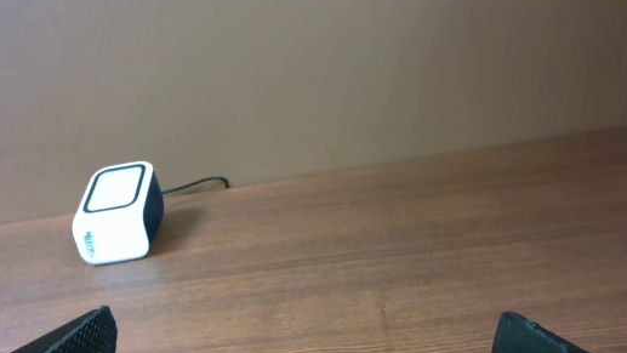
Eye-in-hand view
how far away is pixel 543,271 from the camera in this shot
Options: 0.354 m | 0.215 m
0.354 m
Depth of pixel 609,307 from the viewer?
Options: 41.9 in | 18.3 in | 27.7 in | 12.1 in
12.1 in
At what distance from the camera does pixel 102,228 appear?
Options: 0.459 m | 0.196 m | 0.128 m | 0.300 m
0.459 m
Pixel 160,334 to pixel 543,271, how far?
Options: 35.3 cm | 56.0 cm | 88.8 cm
35.3 cm
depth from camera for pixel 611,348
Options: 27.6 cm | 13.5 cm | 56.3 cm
27.6 cm
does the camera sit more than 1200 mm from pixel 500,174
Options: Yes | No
No
